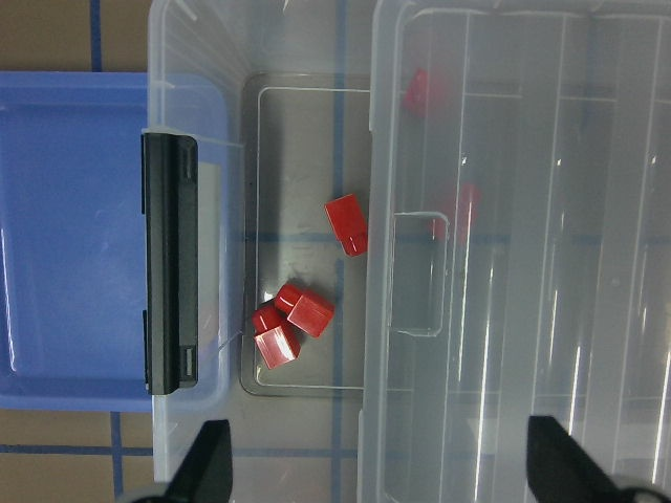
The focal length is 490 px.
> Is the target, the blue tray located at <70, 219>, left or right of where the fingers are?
That's left.
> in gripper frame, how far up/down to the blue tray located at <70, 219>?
In the gripper's own frame, the vertical correction needed to align with the blue tray located at <70, 219> is 5.4 centimeters up.
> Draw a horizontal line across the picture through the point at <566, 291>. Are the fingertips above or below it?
The fingertips appear below the point at <566, 291> in the picture.
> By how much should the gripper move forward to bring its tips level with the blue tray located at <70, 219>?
The blue tray located at <70, 219> is 33.9 centimeters ahead.
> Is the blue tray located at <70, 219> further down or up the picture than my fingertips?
In the picture, the blue tray located at <70, 219> appears further up.
